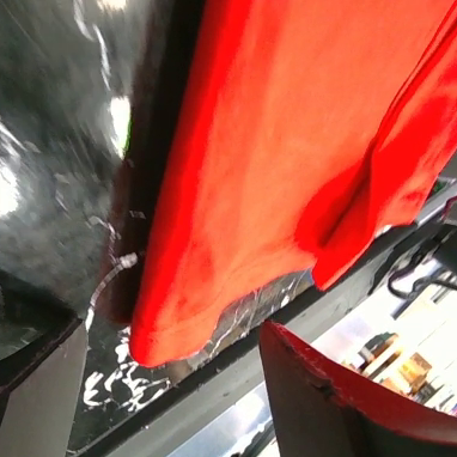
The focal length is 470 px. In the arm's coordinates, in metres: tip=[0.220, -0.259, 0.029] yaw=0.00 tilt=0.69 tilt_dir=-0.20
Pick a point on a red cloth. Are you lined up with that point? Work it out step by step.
Red cloth: at (336, 90)
Spot straight below the gripper: (162, 320)
Gap right in the image ≈ 0.072 m
Gap up in the image ≈ 0.050 m
Image right, in the arm's axes = (cos(yaw), sin(yaw)) = (cos(0.00), sin(0.00)) = (1.000, 0.000)
Image up, in the arm's axes = (-sin(yaw), cos(yaw)) = (0.000, 1.000)
Move = gap right × image right + gap up × image up = 0.072 × (1.000, 0.000) + 0.050 × (0.000, 1.000) = (0.072, 0.050) m
New position = tip + move = (0.220, -0.259) + (0.072, 0.050) = (0.292, -0.209) m
Distance to move = √(0.072² + 0.050²) = 0.088 m
Lined up (within 0.02 m)? 0.088 ≥ 0.02, so no
